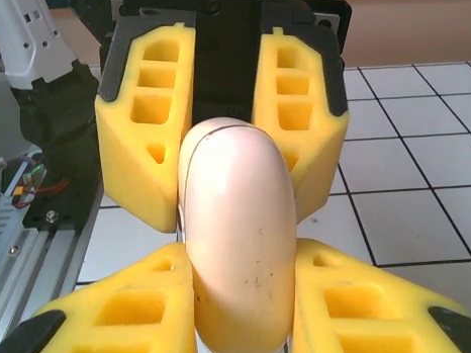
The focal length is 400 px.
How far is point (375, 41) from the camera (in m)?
0.776
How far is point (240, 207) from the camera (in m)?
0.076
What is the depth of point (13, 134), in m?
0.609
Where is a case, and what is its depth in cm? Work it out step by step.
Position in the image: (238, 248)
Opposite edges: (183, 237), (296, 237)
Apparent size = 296 - 183 = 113 px
Physical size ≈ 2.3 cm
Distance from the camera = focal length * physical size / apparent size = 400 * 2.3 / 113 = 8.1 cm
